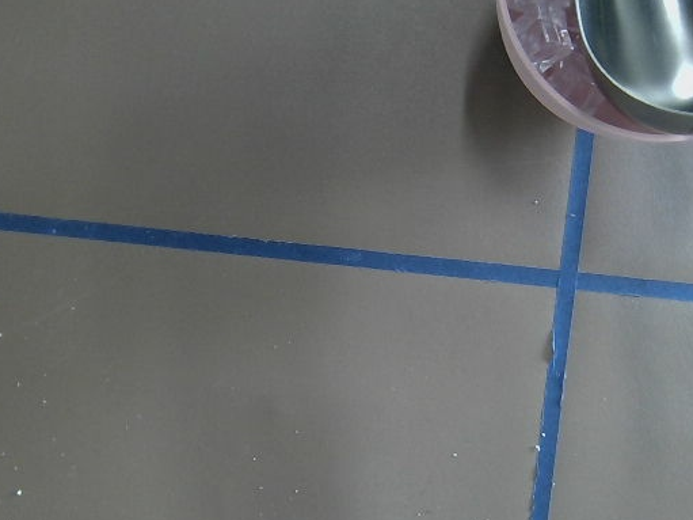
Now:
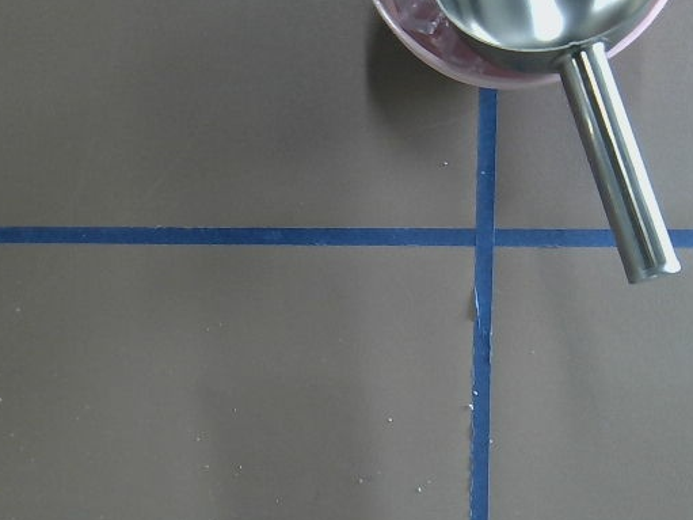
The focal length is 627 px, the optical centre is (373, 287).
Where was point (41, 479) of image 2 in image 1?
[81, 488]
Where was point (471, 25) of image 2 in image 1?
[614, 75]
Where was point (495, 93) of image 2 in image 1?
[592, 136]
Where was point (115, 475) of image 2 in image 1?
[162, 490]
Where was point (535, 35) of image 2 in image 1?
[673, 93]
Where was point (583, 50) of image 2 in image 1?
out of view
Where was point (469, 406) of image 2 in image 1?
[536, 447]
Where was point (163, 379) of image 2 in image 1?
[223, 394]
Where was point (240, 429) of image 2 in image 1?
[299, 452]
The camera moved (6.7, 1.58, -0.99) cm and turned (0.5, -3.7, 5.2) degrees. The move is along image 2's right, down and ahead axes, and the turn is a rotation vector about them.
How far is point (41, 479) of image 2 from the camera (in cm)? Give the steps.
Same point in image 1: (81, 488)
Lens distortion: small
With the camera's turn undone = (81, 488) rotated by (-0.5, 3.7, -5.2) degrees = (147, 512)
Disparity in x = 147 − 41 = 106 px
Pixels from centre = 147 − 373 = -226 px
Depth = (focal length × move right − pixels from centre × move ahead) ÷ disparity = (627 × 6.7 − (-226) × (-0.99)) ÷ 106 = (4200.9 − 223.74) ÷ 106 = 3977.16 ÷ 106 = 37.5 cm
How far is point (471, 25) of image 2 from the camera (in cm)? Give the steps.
Same point in image 1: (614, 75)
Lens distortion: small
With the camera's turn undone = (614, 75) rotated by (-0.5, 3.7, -5.2) degrees = (640, 52)
Disparity in x = 640 − 471 = 169 px
Pixels from centre = 640 − 373 = 267 px
Depth = (focal length × move right − pixels from centre × move ahead) ÷ disparity = (627 × 6.7 − 267 × (-0.99)) ÷ 169 = (4200.9 − (-264.33)) ÷ 169 = 4465.23 ÷ 169 = 26.4 cm
